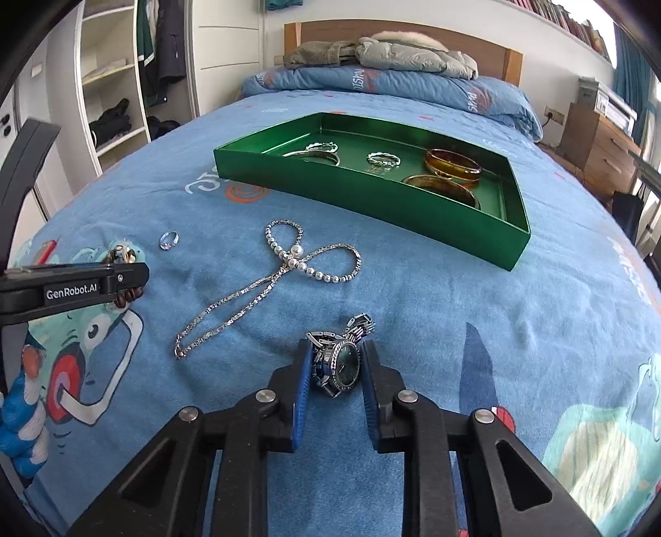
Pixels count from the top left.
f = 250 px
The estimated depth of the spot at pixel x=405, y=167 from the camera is two hundred sixty-five millimetres.
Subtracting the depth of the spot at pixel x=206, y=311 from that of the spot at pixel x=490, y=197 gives one hundred two millimetres.
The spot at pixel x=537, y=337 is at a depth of one hundred nineteen millimetres.
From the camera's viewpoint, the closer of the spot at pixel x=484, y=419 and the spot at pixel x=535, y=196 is the spot at pixel x=484, y=419.
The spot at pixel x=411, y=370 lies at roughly one hundred eleven millimetres from the camera.
